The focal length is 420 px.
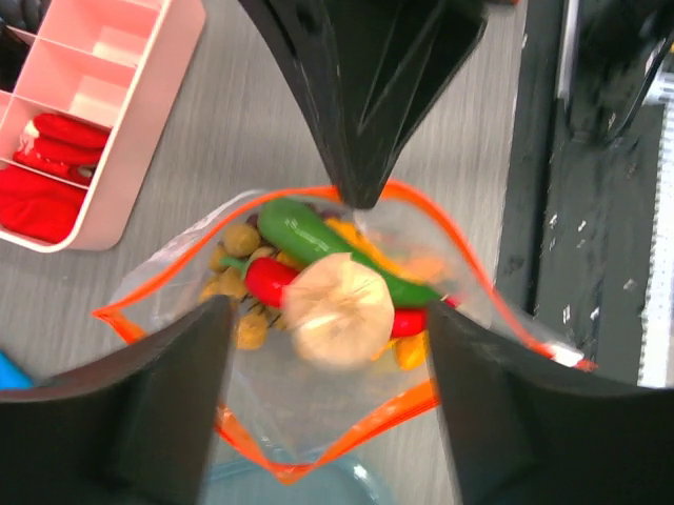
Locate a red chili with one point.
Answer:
[265,281]

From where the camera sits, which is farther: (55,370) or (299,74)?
(55,370)

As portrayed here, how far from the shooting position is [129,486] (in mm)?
75

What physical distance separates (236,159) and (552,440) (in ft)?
1.352

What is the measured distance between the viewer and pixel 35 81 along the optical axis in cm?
38.7

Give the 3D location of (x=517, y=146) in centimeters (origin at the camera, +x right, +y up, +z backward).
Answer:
(18.7, 11.3, -42.8)

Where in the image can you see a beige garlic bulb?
(337, 310)

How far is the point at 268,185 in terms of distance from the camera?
0.426 metres

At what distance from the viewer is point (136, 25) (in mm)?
425

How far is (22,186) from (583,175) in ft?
1.742

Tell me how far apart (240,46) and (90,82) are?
0.167 meters

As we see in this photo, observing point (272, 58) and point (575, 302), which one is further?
point (272, 58)

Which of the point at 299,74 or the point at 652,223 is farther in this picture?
the point at 652,223

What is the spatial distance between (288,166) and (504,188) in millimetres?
222

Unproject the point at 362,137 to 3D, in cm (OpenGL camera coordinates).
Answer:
(0.9, 4.1, -14.5)

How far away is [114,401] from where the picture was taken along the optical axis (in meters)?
0.069

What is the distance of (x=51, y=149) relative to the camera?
0.367 meters

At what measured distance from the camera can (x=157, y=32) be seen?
359mm

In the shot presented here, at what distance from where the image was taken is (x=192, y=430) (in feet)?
0.350

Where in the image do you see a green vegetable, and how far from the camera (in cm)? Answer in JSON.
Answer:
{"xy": [299, 234], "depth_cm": 20.8}
